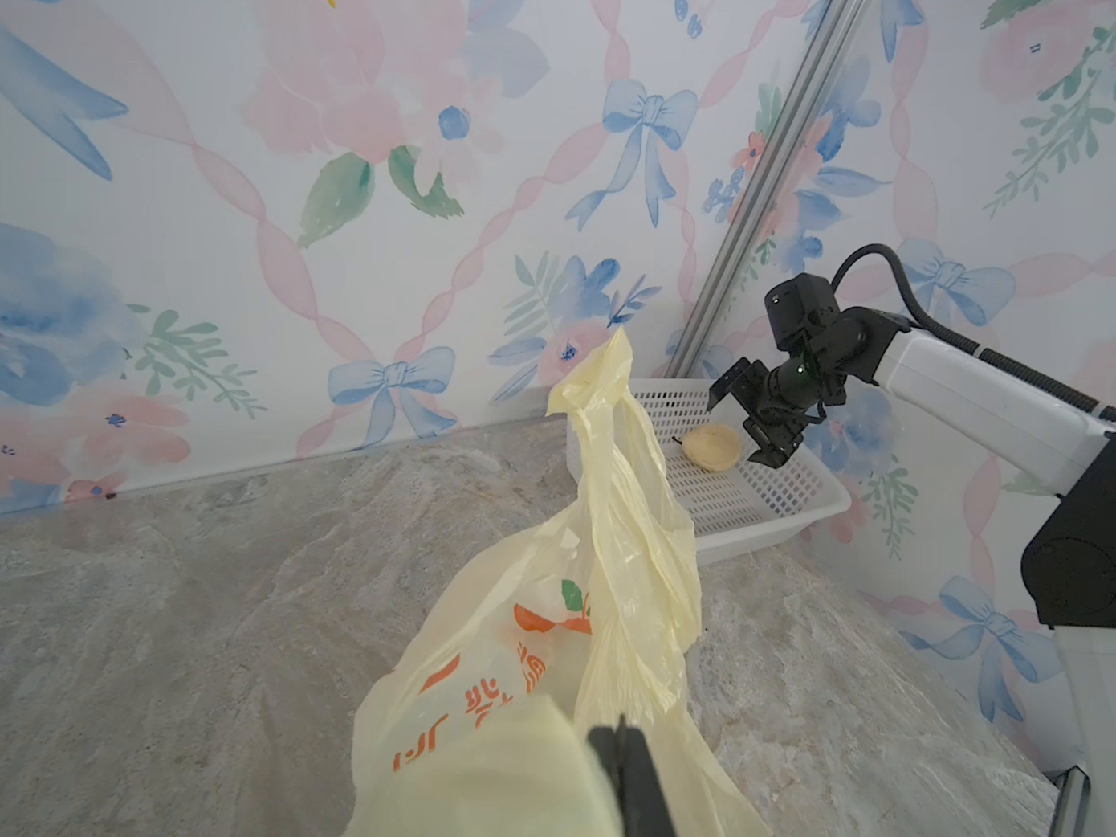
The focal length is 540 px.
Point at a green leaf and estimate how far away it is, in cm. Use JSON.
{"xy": [347, 181], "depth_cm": 47.1}
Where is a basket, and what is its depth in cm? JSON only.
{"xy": [748, 505], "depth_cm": 79.1}
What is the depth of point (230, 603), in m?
0.439
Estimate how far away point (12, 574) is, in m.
0.399
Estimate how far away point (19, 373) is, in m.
0.399
